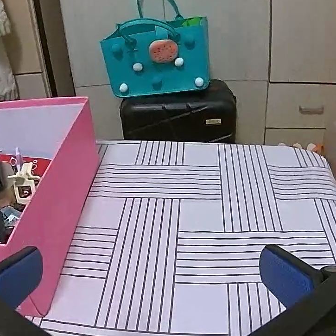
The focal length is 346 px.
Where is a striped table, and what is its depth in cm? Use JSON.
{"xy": [224, 221], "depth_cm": 41.6}
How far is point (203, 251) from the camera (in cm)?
37.8
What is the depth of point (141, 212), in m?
0.441
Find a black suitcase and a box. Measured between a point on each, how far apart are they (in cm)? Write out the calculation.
Black suitcase: at (178, 115), depth ≈ 101.5 cm
Box: at (57, 193), depth ≈ 35.8 cm
Difference across the image ≈ 26.5 cm
Depth difference = 101.5 − 35.8 = 65.7 cm
Distance = √(difference across the image² + depth difference²) = √(26.5² + 65.7²) = 70.8 cm
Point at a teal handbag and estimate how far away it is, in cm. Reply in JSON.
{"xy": [155, 61], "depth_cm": 94.8}
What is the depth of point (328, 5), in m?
0.954
